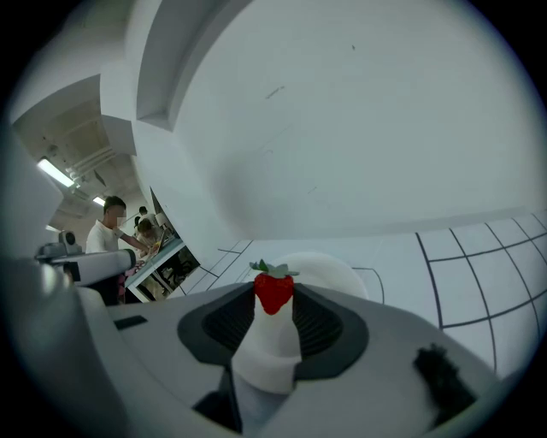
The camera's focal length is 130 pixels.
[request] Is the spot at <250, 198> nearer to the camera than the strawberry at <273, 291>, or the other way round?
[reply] The strawberry at <273, 291>, by the look of it.
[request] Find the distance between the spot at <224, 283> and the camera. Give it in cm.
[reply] I'd estimate 21.5 cm.
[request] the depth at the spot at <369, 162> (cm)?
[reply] 19.0 cm, roughly.
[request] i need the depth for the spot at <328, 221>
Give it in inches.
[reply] Maybe 12.1 in.
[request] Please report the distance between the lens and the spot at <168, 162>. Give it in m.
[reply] Roughly 0.508 m from the viewpoint.
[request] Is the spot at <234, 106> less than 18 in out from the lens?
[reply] yep
